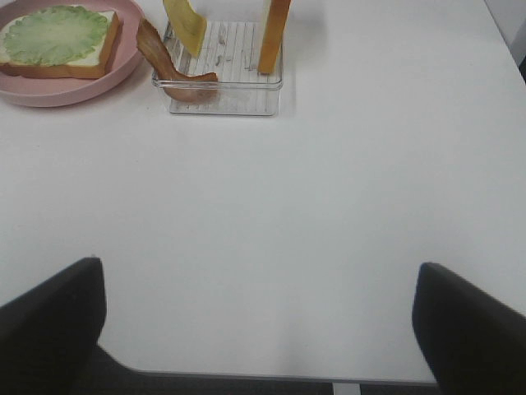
Question: A card covers exactly one half of the image, left or right. Which half must it be if the orange-brown crust at [62, 70] is hidden? Format: JSON
Answer: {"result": "left"}

Question: Going sideways from the right border of the picture to the orange-brown crust at [62, 70], would the path cross the yellow cheese slice at [189, 25]'s horizontal position? Format: JSON
Answer: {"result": "yes"}

